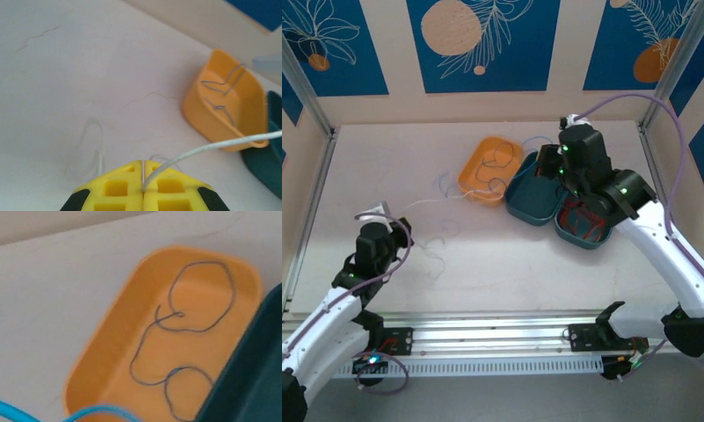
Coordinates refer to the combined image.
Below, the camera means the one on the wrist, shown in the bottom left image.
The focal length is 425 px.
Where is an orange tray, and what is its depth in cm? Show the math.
Pixel: (107, 354)
Edges: (126, 408), (212, 251)
Size in the image = √((212 - 126)² + (408 - 251)²) = 179 px
Actual size ≈ 20.8 cm
Depth = focal length × actual size / size in the image = 425 × 20.8 / 179 = 49.4 cm
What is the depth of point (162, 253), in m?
0.515
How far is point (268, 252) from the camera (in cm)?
53.2
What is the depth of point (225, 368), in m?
0.402
